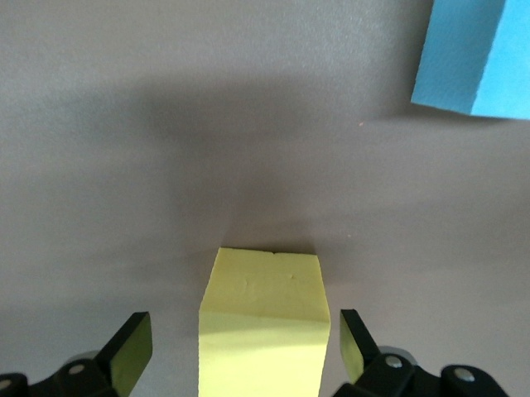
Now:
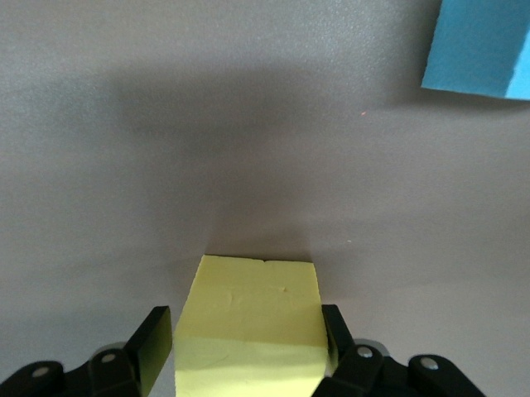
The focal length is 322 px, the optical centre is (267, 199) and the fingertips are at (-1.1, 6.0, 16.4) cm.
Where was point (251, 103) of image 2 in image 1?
[264, 115]
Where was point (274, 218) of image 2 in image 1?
[283, 215]
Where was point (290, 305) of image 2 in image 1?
[297, 289]
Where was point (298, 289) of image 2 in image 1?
[304, 276]
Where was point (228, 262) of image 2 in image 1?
[242, 254]
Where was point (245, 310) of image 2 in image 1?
[259, 293]
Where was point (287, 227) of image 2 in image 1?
[294, 223]
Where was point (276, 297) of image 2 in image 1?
[284, 283]
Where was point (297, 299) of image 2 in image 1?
[303, 285]
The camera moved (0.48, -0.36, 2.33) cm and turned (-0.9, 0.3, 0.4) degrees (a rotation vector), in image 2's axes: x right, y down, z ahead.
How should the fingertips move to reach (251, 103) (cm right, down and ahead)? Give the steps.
Same point in image 1: (264, 115)
Lens distortion: small
With the camera's turn undone = (264, 115) rotated by (0.9, -0.3, -0.4) degrees = (262, 110)
Disparity in x = 262 - 251 = 11 px
Pixels from centre = 262 - 267 = -5 px
Depth = (focal length * move right - pixels from centre * move ahead) / disparity = (322 * 0.48 - (-5) * 2.33) / 11 = (154.56 - (-11.65)) / 11 = 166.21 / 11 = 15.1 cm
Right of the camera = (x - centre x) * depth / focal length = (251 - 267) * 15.1 / 322 = -0.8 cm
Down from the camera = (y - centre y) * depth / focal length = (103 - 199) * 15.1 / 322 = -4.5 cm
From the fingertips = (right, down, depth) - fingertips = (-0.8, -4.5, 15.1) - (-1.1, 6.0, 16.4) = (0.3, -10.5, -1.3) cm
Would the fingertips close on that exact spot? no
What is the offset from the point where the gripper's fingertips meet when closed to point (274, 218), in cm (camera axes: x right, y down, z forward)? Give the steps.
Same point in image 1: (283, 215)
Lens distortion: small
With the camera's turn undone = (283, 215) rotated by (0.9, -0.3, -0.4) degrees = (281, 210)
Disparity in y = 210 - 218 = -8 px, too small to triangulate
Depth: about 16.8 cm
Right of the camera = (x - centre x) * depth / focal length = (274 - 267) * 16.8 / 322 = 0.4 cm
Down from the camera = (y - centre y) * depth / focal length = (218 - 199) * 16.8 / 322 = 1.0 cm
From the fingertips = (right, down, depth) - fingertips = (0.4, 1.0, 16.8) - (-1.1, 6.0, 16.4) = (1.5, -5.0, 0.4) cm
Would the fingertips close on that exact spot? no
